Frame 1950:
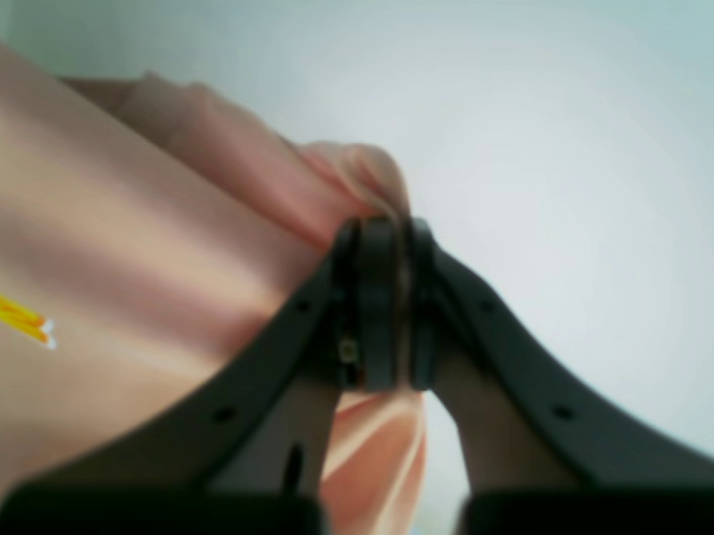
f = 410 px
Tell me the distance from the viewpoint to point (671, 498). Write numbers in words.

three centimetres

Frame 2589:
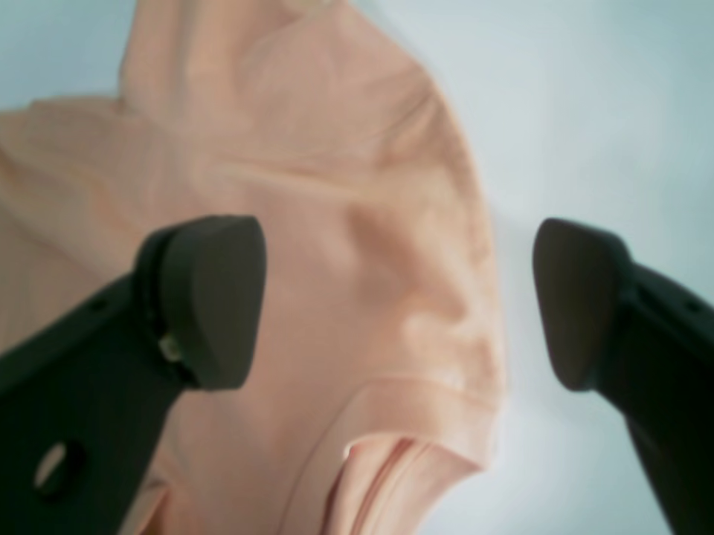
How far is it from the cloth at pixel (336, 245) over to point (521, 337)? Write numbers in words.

ten centimetres

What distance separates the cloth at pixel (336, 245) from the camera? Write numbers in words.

twenty centimetres

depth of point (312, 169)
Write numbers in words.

twenty-two centimetres

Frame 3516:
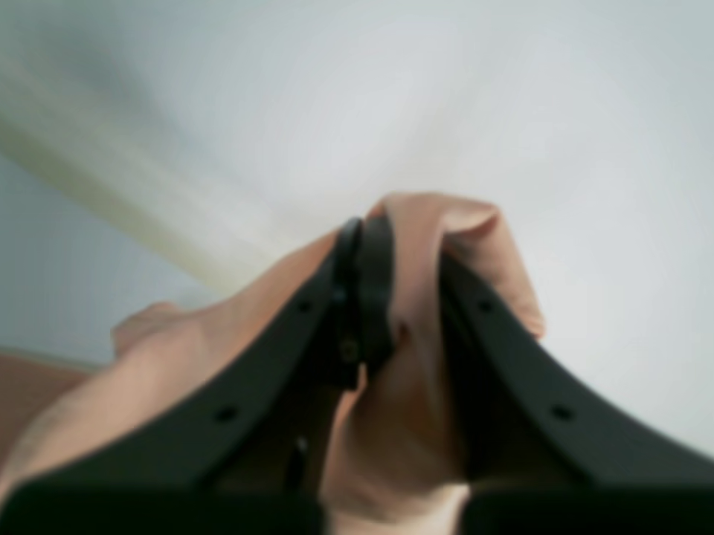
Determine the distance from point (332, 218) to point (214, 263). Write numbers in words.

twenty-two centimetres

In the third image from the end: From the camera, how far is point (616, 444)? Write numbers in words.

five centimetres

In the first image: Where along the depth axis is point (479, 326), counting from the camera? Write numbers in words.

eight centimetres

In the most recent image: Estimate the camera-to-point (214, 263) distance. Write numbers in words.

sixty-eight centimetres

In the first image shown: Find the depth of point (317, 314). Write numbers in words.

eight centimetres

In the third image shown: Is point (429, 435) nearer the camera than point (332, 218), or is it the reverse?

point (429, 435)

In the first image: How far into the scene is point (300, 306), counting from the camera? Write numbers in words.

nine centimetres

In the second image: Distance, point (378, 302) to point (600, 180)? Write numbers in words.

eleven centimetres

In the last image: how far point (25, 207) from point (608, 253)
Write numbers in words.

seventy-eight centimetres

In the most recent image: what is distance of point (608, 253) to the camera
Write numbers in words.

forty-seven centimetres

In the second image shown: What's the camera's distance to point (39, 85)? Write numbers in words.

thirty-five centimetres

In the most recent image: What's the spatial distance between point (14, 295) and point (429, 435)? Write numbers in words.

sixty-three centimetres

